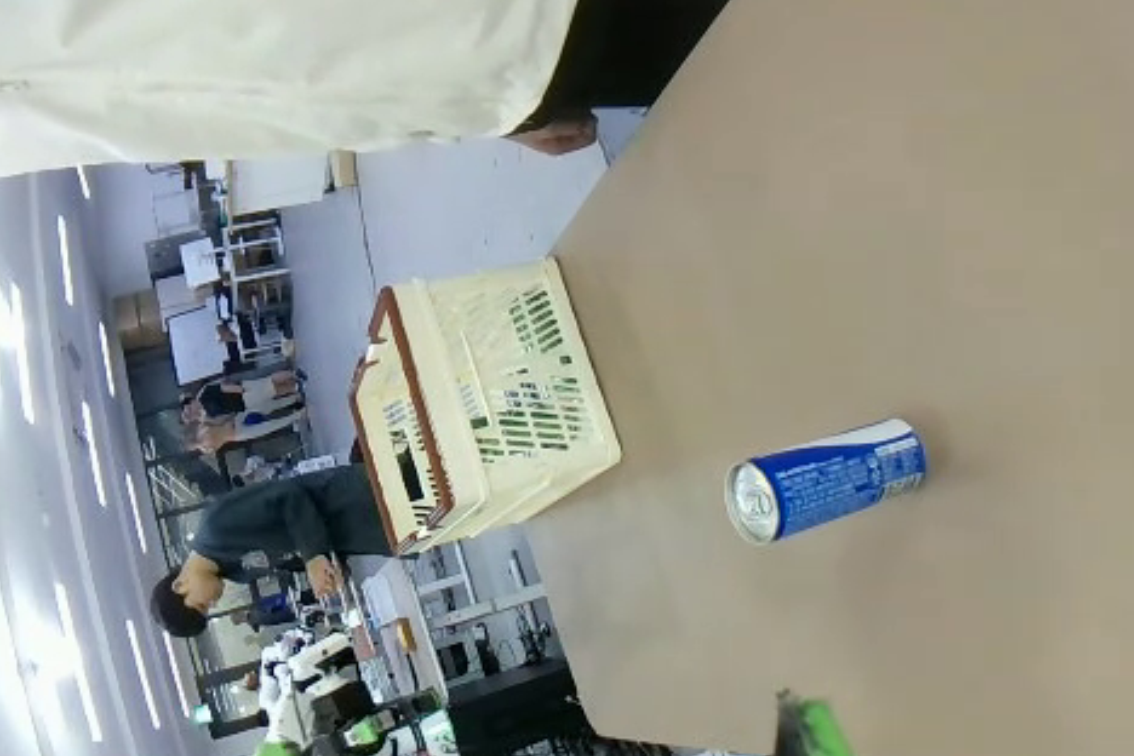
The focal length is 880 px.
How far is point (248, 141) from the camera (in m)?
0.697
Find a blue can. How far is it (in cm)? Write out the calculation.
Pixel: (825, 485)
Endpoints: (815, 443), (837, 520)
Span in the image = √((837 − 815)² + (520 − 443)²) = 80 px
Physical span ≈ 5.1 cm
Depth = focal length × physical span / span in the image = 880 × 5.1 / 80 = 56.1 cm
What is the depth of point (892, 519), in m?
0.601
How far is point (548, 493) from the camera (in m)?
1.001
